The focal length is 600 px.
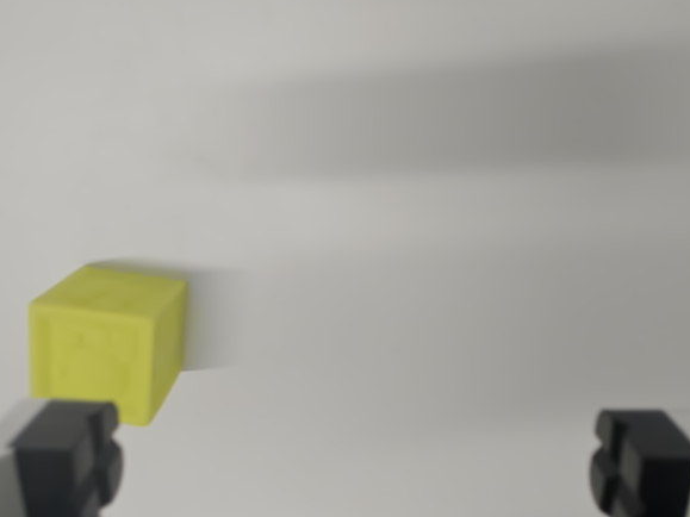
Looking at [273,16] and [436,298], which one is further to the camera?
[436,298]

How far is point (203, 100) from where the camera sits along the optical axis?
0.29 metres

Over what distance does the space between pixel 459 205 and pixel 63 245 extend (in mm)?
200

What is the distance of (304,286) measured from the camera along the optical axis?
0.31 meters

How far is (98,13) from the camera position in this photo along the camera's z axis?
28.1 centimetres

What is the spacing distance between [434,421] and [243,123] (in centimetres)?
18.5

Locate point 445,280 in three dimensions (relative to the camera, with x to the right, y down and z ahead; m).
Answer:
(0.051, 0.011, 0.306)

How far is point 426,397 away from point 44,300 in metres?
0.19

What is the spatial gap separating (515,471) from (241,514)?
156 mm

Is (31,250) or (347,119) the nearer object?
(347,119)

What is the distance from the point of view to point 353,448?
1.093ft

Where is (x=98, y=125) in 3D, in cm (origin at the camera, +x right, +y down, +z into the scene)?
(-11.8, -6.4, 29.5)

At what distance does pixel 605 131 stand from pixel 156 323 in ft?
0.74

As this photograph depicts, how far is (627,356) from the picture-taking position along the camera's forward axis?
1.020ft

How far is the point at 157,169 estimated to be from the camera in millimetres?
299

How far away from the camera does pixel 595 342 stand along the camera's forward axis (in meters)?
0.31

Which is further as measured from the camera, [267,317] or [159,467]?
[159,467]

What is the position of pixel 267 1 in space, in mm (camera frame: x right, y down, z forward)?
(-35, -116, 276)

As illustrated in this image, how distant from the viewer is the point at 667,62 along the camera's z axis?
0.27m

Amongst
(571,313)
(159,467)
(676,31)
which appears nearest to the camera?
(676,31)

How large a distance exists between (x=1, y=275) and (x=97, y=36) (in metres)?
0.13

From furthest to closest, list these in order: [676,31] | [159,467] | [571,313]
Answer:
[159,467]
[571,313]
[676,31]

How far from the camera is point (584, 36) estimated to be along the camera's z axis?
273 millimetres
